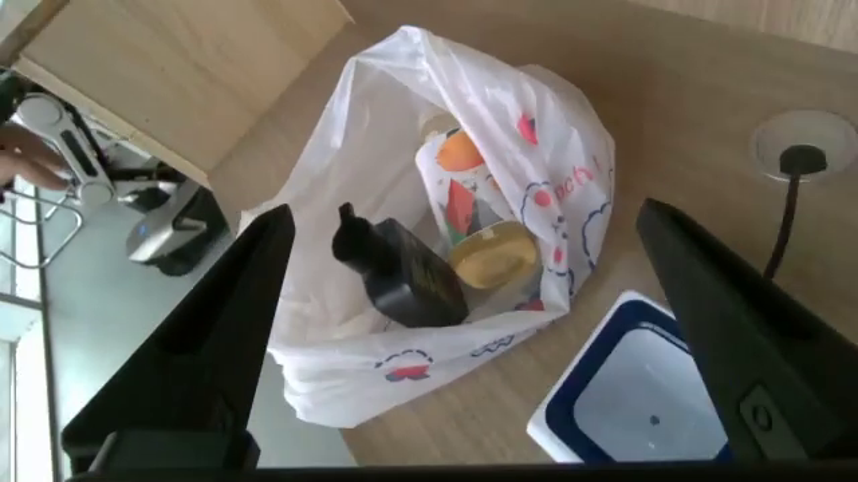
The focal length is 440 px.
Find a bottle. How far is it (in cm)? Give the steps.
Location: (412, 287)
Opposite edges: (370, 300), (420, 242)
Span in pixels = sqrt((420 - 370)**2 + (300 - 242)**2) = 77 px
Real span ~ 5.3 cm
Depth = focal length * real span / span in pixels = 440 * 5.3 / 77 = 30.3 cm
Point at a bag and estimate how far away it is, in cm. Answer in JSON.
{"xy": [362, 363], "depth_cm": 28.4}
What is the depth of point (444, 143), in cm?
37.2
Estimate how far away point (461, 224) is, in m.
0.33
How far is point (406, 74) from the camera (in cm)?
36.1
